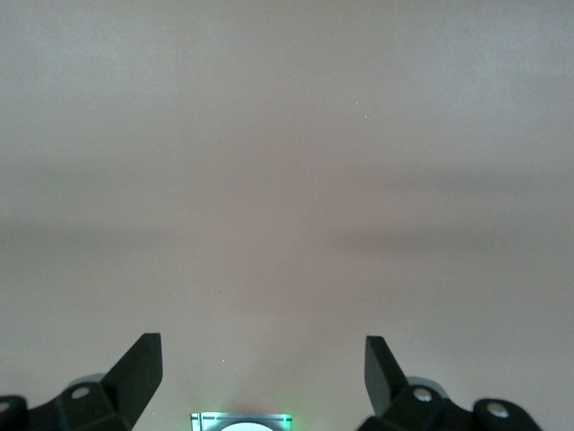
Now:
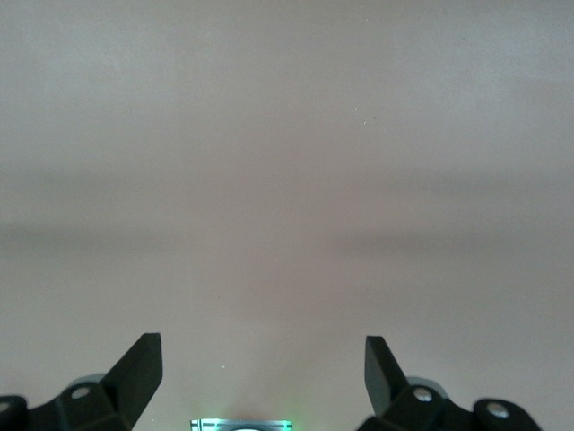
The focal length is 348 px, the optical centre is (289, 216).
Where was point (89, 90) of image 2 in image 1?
[88, 82]
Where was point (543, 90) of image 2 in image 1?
[546, 84]
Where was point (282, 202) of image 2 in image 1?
[283, 196]
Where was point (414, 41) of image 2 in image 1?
[416, 34]
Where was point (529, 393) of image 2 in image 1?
[528, 388]
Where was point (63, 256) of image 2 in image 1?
[62, 250]
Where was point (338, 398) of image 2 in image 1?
[338, 392]
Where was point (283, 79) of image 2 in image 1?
[284, 72]
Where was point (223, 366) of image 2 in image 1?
[223, 361]
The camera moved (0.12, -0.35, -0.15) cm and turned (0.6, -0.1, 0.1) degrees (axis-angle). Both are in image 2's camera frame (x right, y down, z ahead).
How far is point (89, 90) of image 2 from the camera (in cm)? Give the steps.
In image 1: (88, 82)
Lens distortion: small
With the camera's turn undone = (88, 82) rotated by (-0.6, 0.1, -0.1) degrees = (89, 87)
Shift in y = 87 - 90 = -3 px, too small to triangulate
Depth by eye ≈ 47.4 cm
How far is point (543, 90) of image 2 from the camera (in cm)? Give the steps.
In image 1: (546, 84)
Lens distortion: small
With the camera's turn undone = (546, 84) rotated by (-0.6, 0.1, -0.1) degrees = (546, 88)
Shift in x = 546 - 543 = 3 px, too small to triangulate
Depth by eye ≈ 47.9 cm
